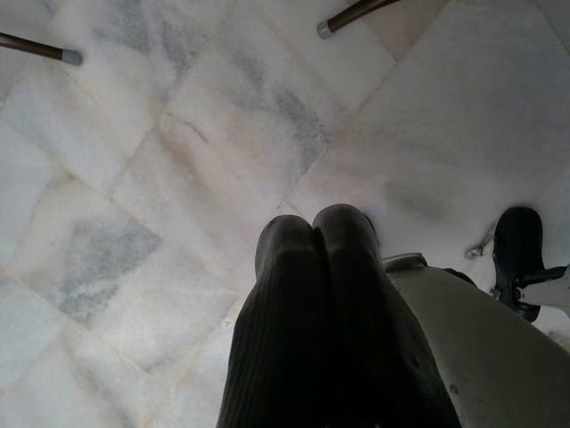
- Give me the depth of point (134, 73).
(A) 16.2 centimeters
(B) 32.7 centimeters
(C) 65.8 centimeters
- (C) 65.8 centimeters
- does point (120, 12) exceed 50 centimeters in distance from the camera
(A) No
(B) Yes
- (B) Yes
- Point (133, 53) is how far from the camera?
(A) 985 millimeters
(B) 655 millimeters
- (B) 655 millimeters
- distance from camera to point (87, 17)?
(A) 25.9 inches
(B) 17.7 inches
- (A) 25.9 inches
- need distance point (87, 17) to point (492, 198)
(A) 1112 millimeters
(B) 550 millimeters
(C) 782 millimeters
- (C) 782 millimeters
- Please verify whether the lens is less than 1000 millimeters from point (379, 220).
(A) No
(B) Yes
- (B) Yes
